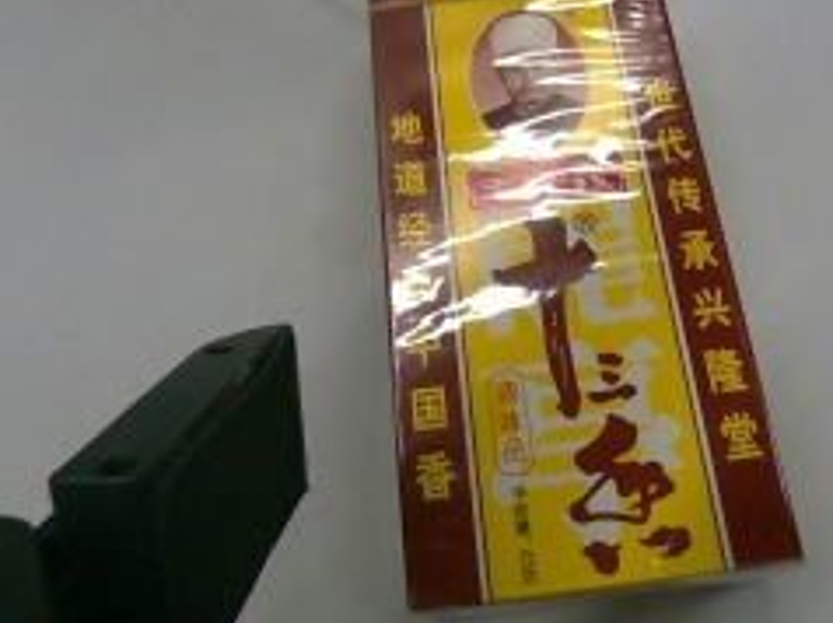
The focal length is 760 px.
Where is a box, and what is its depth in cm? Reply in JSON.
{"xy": [589, 474], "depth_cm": 11.7}
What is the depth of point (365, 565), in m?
0.139
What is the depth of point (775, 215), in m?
0.162
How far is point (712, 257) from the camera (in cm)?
13.0
